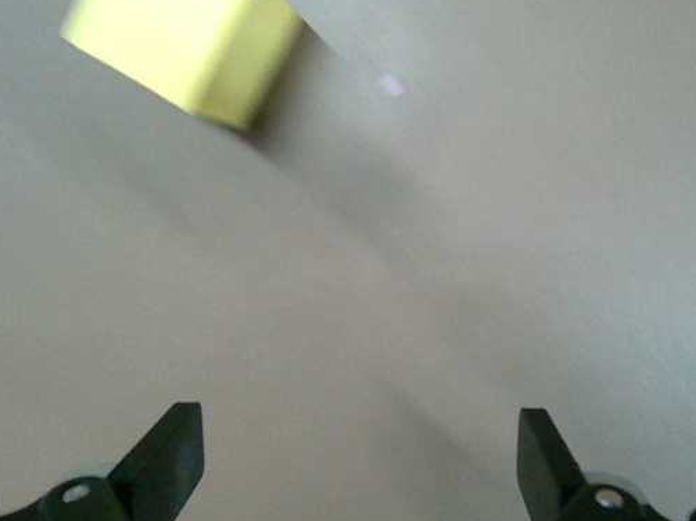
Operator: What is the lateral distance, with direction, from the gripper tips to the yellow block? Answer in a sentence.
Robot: With respect to the gripper tips, the lateral displacement of the yellow block is 8.2 cm left.
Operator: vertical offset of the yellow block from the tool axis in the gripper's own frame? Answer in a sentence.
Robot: Relative to where the jaws point in the wrist view, the yellow block is 14.8 cm up.
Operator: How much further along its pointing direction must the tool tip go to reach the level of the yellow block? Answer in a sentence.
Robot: For the fingertips to be even with the yellow block, the arm must advance 6.4 cm.
